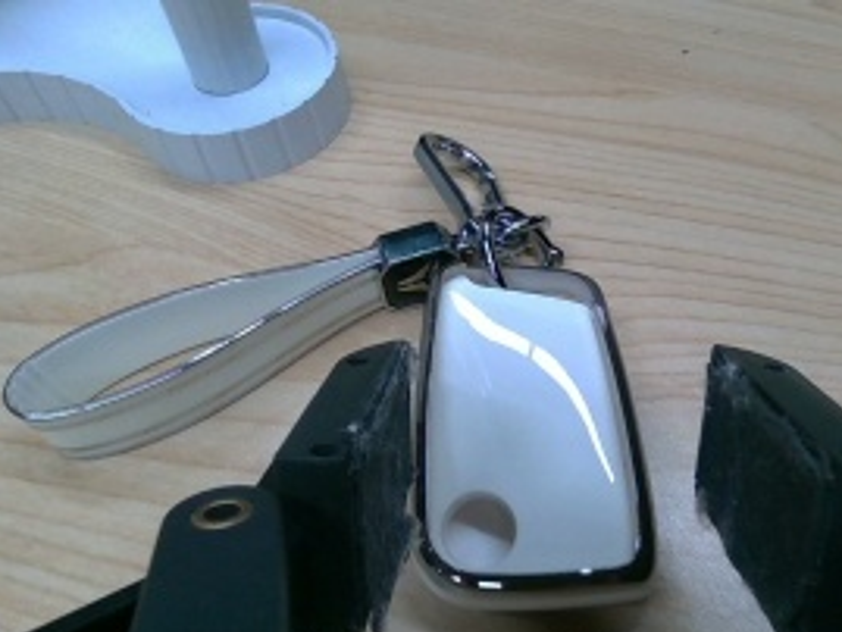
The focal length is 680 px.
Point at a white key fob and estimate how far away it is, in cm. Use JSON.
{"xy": [533, 499], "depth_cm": 11.5}
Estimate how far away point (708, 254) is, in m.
0.16
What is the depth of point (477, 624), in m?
0.12
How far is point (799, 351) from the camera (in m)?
0.15
